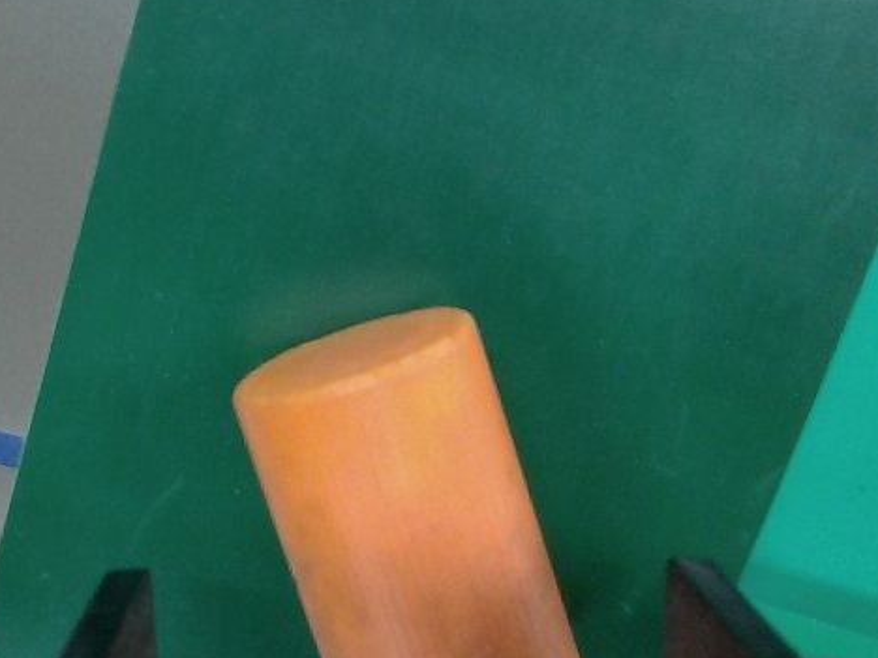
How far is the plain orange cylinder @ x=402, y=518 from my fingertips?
2.1 centimetres.
